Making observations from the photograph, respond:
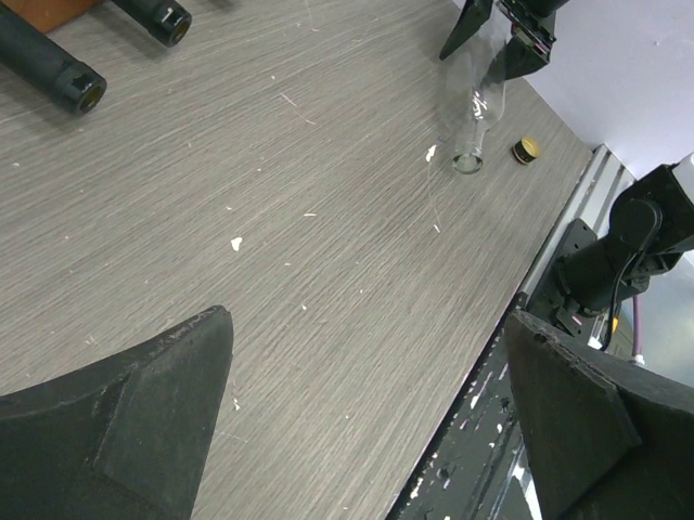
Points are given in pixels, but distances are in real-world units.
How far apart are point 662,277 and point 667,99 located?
237 millimetres

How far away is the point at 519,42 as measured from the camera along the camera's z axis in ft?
1.588

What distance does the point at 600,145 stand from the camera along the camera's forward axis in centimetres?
66.4

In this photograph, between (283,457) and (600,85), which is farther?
(600,85)

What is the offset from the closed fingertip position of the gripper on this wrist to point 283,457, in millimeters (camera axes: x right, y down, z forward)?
(-43, 96, 124)

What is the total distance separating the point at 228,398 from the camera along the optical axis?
27.5 centimetres

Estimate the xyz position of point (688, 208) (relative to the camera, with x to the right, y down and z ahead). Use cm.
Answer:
(26.4, -4.0, 34.5)

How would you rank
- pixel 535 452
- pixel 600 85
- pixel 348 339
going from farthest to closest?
pixel 600 85
pixel 348 339
pixel 535 452

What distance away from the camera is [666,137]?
24.21 inches

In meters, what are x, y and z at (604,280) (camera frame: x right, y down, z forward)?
(0.235, 0.018, 0.412)

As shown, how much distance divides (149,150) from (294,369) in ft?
0.580

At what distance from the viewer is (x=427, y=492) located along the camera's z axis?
302 millimetres

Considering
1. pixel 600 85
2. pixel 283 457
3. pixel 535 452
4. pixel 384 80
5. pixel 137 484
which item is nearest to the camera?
pixel 137 484

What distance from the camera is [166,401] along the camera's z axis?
10.5 centimetres

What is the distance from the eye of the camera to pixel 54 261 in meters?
0.266

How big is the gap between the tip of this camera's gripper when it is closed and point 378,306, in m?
0.205

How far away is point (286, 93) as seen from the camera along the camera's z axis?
0.407 metres

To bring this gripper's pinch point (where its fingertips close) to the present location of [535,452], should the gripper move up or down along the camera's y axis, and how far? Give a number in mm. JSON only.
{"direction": "down", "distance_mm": 31}

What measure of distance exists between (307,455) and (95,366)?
0.207 m

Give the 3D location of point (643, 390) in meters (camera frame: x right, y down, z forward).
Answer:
(0.051, 0.022, 0.077)

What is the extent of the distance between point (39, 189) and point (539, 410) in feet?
0.953

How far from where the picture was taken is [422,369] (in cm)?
34.5

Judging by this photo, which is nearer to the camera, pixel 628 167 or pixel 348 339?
pixel 348 339

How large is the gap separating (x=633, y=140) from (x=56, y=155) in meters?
0.688

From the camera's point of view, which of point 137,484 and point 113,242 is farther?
point 113,242

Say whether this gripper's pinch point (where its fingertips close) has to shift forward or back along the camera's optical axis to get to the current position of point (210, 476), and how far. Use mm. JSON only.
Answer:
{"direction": "forward", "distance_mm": 104}

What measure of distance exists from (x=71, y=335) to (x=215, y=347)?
0.526 ft
